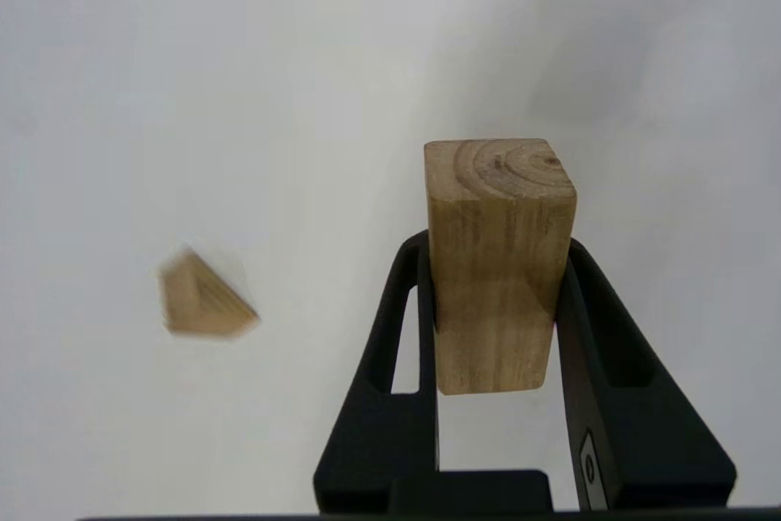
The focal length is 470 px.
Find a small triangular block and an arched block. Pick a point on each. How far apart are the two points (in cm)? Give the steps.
Small triangular block: at (205, 305), depth ≈ 22.9 cm
Arched block: at (497, 268), depth ≈ 9.8 cm
Offset across the image ≈ 13.5 cm
Depth offset = 22.9 - 9.8 = 13.1 cm
Distance = √(offset across the image² + depth offset²) = √(13.5² + 13.1²) = 18.8 cm
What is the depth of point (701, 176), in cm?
19.3
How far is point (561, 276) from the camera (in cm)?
10.1
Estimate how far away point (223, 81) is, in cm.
18.8
